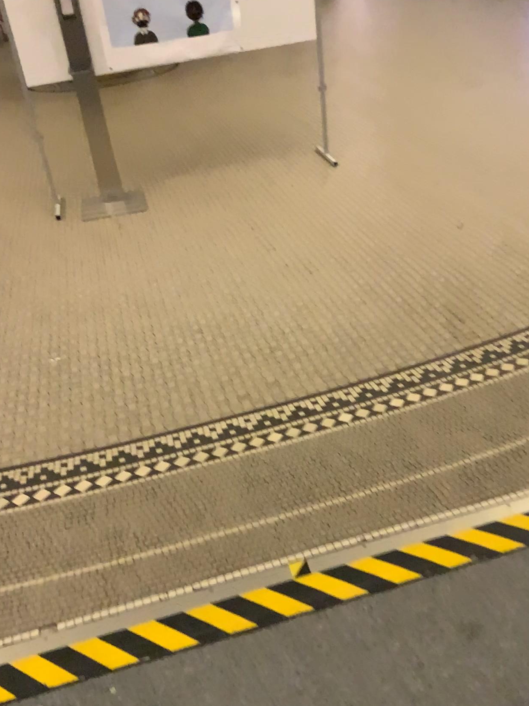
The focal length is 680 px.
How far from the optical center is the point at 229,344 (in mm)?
2748

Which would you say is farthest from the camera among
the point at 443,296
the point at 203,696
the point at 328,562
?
the point at 443,296

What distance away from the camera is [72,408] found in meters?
2.49

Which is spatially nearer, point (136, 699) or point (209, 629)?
point (136, 699)

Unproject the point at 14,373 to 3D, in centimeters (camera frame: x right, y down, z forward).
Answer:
(-101, 8, 274)

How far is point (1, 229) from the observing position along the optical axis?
4.27 meters

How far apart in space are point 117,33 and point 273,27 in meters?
0.95

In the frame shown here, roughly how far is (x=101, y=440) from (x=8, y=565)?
548mm

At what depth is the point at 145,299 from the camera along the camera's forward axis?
3.19 meters

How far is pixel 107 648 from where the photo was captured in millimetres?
1596

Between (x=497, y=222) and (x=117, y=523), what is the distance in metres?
2.52

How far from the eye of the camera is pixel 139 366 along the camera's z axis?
268 centimetres

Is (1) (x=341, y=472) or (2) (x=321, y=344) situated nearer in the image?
(1) (x=341, y=472)

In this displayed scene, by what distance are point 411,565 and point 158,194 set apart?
3438 mm

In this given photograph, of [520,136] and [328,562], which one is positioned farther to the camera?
[520,136]

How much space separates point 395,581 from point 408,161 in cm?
341

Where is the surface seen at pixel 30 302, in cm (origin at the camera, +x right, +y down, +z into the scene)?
(-114, -24, 330)

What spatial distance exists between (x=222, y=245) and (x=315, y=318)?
102 centimetres

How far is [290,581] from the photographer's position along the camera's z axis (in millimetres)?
1719

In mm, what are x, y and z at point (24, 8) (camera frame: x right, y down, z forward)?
(-1327, -1903, 3758)

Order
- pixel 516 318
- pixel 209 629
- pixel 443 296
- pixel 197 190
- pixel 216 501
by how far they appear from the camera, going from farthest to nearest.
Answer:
pixel 197 190 > pixel 443 296 > pixel 516 318 > pixel 216 501 > pixel 209 629

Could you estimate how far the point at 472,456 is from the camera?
204 centimetres

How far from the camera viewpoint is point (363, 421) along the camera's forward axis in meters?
2.24
